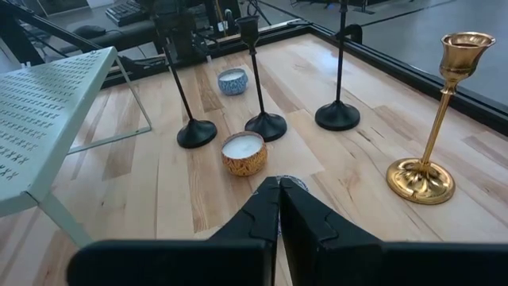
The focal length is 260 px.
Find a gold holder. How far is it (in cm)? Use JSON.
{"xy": [421, 181], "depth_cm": 27.1}
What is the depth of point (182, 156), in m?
0.40
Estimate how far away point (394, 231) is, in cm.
24.5
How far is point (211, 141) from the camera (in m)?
0.42
